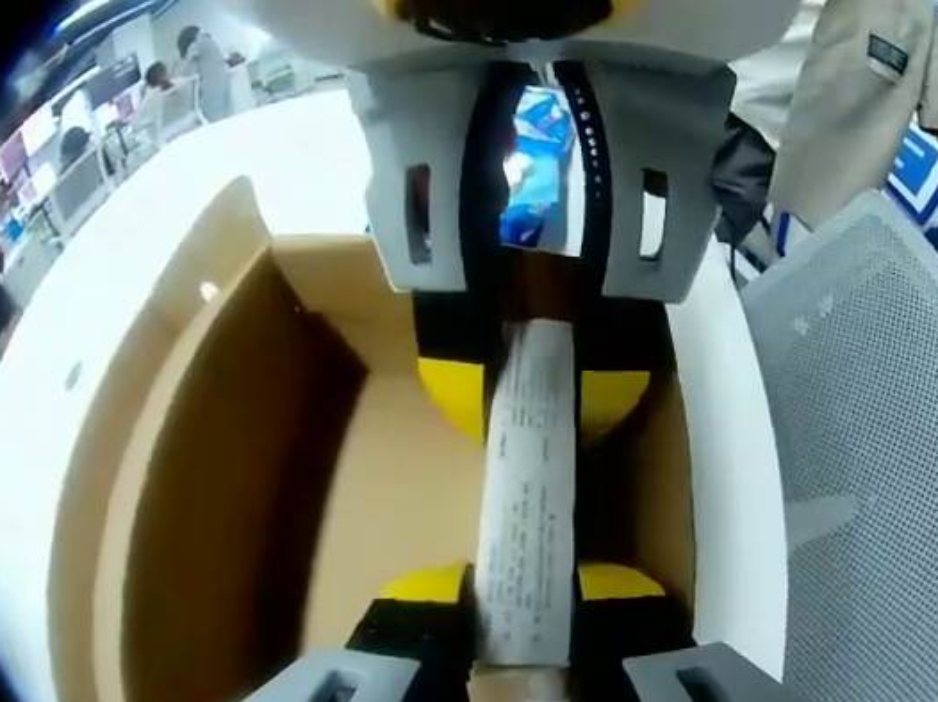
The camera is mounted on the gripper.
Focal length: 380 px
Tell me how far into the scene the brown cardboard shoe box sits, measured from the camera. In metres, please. About 0.143 metres.
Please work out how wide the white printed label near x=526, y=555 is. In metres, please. About 0.027 metres.
